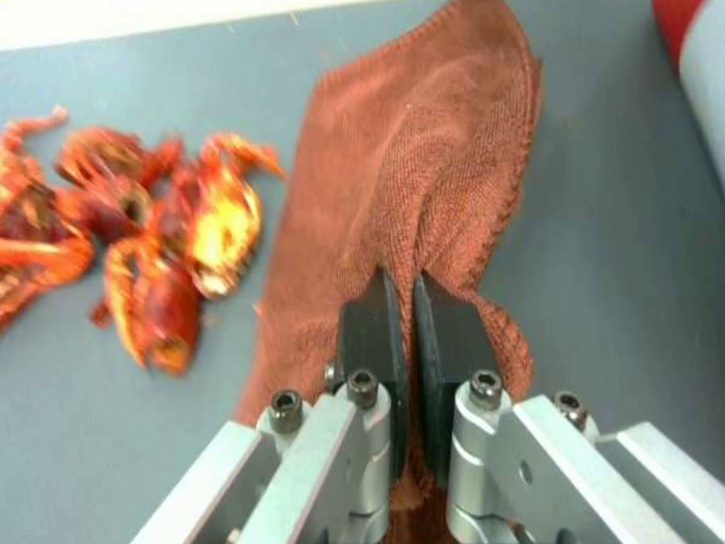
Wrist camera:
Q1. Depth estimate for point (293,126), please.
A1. Estimated at 0.227 m.

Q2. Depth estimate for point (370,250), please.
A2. Estimated at 0.142 m.

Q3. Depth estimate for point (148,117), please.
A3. Estimated at 0.263 m.

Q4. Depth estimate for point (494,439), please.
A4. Estimated at 0.081 m.

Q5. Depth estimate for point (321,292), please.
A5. Estimated at 0.156 m.

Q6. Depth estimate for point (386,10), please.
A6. Estimated at 0.270 m.

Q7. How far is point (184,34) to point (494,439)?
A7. Roughly 0.334 m in a straight line.

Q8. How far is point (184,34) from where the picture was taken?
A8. Depth: 0.314 m.

